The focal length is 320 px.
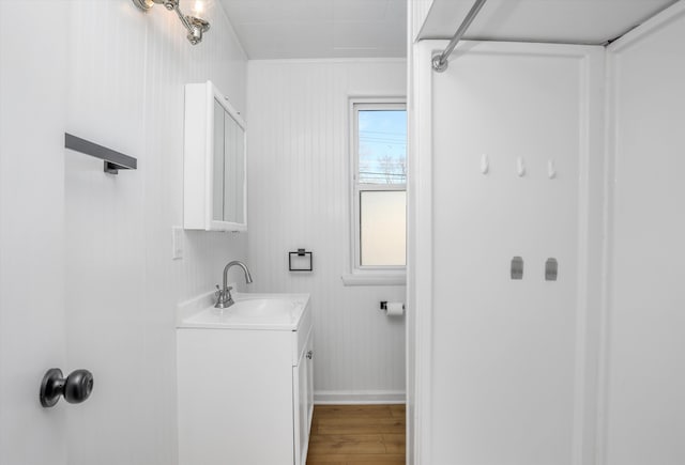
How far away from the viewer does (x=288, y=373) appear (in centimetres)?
135

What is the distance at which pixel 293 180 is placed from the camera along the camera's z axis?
7.89ft

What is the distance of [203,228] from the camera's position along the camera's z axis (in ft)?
4.60

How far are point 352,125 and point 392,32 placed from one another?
2.17ft

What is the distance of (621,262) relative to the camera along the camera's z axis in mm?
1108

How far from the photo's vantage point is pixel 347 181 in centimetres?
240

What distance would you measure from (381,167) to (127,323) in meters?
1.95

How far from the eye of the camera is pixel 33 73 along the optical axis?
515mm

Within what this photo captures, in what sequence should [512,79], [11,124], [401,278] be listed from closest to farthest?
[11,124] < [512,79] < [401,278]

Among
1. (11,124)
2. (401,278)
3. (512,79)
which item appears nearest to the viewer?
(11,124)

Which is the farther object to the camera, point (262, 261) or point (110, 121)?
point (262, 261)

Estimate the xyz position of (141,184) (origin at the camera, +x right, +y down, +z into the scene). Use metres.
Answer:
(-0.71, -0.17, 1.12)

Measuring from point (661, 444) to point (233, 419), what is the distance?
1.49m

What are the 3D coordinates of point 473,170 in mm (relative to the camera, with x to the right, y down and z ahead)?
(475, -225, 1147)

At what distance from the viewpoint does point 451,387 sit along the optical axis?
45.4 inches

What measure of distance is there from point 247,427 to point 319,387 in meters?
1.13

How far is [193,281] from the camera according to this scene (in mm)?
1497

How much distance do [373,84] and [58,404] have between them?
246 centimetres

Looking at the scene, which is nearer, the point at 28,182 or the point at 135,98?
the point at 28,182

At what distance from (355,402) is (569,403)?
1.55m

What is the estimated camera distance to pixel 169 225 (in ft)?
4.25

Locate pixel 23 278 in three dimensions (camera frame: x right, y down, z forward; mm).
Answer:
(-498, 72, 493)

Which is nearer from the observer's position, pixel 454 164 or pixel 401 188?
pixel 454 164
